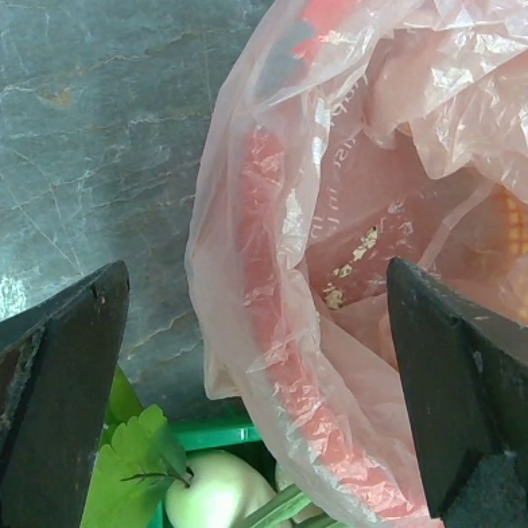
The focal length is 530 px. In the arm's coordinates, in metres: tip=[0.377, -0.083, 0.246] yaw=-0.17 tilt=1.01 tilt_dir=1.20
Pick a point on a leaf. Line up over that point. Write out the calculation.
Leaf: pixel (144, 447)
Spot straight below the gripper: (244, 274)
Gap right in the picture ≈ -0.017 m
Gap up in the picture ≈ -0.089 m
Picture right, in the arm's axes = (cos(yaw), sin(yaw)) = (cos(-0.17), sin(-0.17)) = (0.986, -0.169)
Picture up, in the arm's axes = (-sin(yaw), cos(yaw)) = (0.169, 0.986)
Move = gap right × picture right + gap up × picture up = -0.017 × (0.986, -0.169) + (-0.089) × (0.169, 0.986) = (-0.032, -0.085) m
Target = tip + move = (0.377, -0.083) + (-0.032, -0.085) = (0.345, -0.168) m
Length of the move = √((-0.032)² + (-0.085)²) = 0.091 m
Lined up before moving (within 0.02 m)? 0.091 ≥ 0.02, so no
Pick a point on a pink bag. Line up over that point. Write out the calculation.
Pink bag: pixel (459, 103)
Spot straight below the gripper: (244, 274)
Gap right in the picture ≈ 0.117 m
Gap up in the picture ≈ 0.076 m
Picture right, in the arm's axes = (cos(yaw), sin(yaw)) = (cos(-0.17), sin(-0.17)) = (0.986, -0.169)
Picture up, in the arm's axes = (-sin(yaw), cos(yaw)) = (0.169, 0.986)
Move = gap right × picture right + gap up × picture up = 0.117 × (0.986, -0.169) + 0.076 × (0.169, 0.986) = (0.128, 0.055) m
Target = tip + move = (0.377, -0.083) + (0.128, 0.055) = (0.505, -0.028) m
Length of the move = √(0.128² + 0.055²) = 0.139 m
Lined up before moving (within 0.02 m)? 0.139 ≥ 0.02, so no
